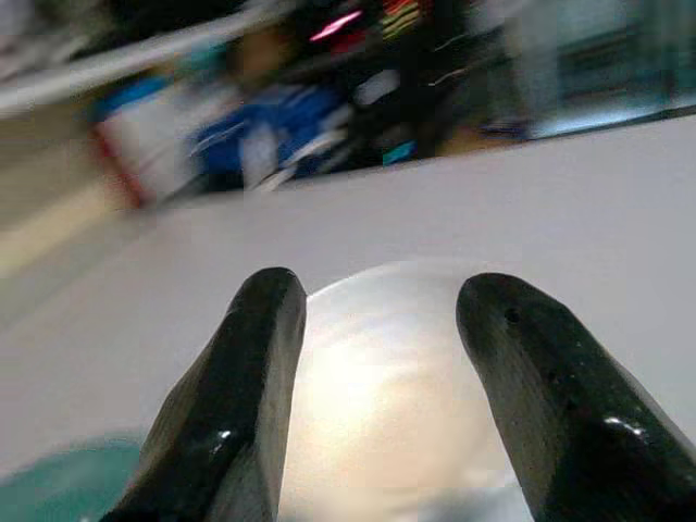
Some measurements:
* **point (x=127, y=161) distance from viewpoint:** 0.93 metres
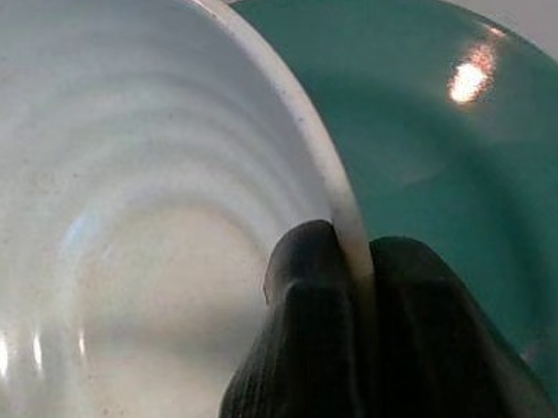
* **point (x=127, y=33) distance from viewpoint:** 0.12 metres
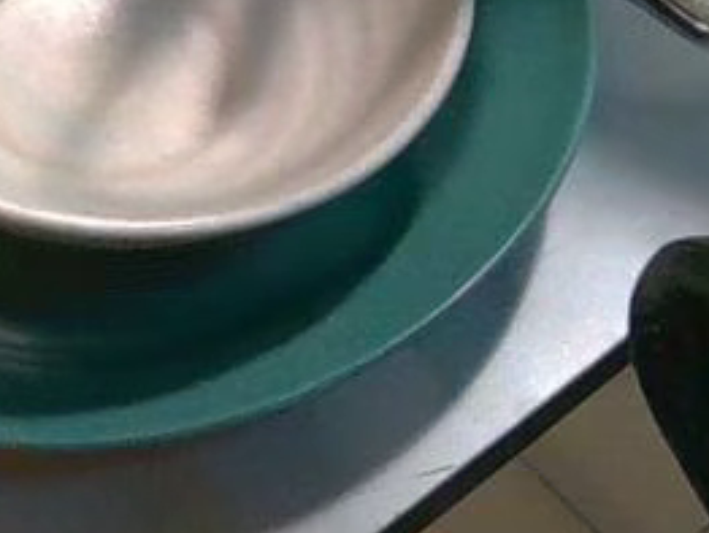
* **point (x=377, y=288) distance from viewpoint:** 0.24 metres
